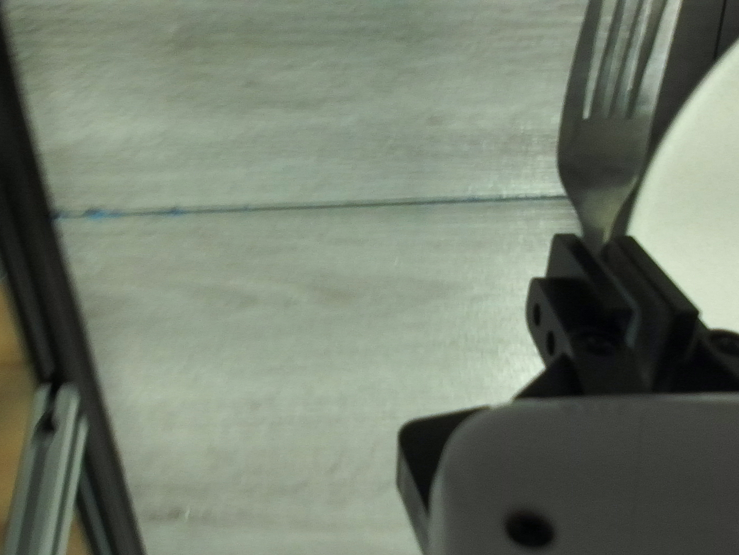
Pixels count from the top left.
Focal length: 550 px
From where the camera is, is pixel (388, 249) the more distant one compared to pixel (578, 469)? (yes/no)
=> yes
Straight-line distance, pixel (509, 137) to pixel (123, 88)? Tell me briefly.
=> roughly 18 centimetres
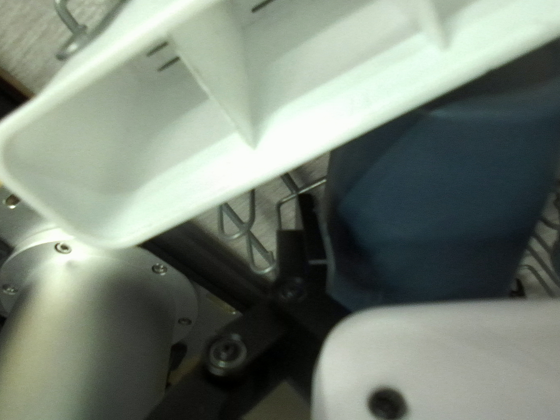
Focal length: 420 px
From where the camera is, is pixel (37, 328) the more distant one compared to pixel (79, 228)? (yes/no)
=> yes
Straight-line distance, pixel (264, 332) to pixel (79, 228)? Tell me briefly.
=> roughly 5 centimetres
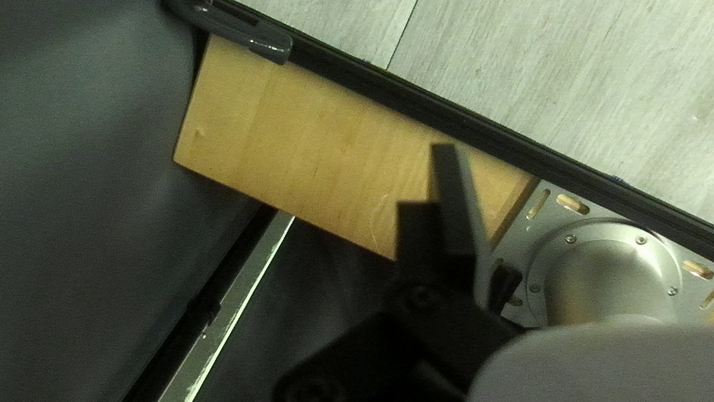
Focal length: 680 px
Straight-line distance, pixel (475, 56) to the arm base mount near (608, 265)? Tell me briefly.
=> roughly 19 centimetres
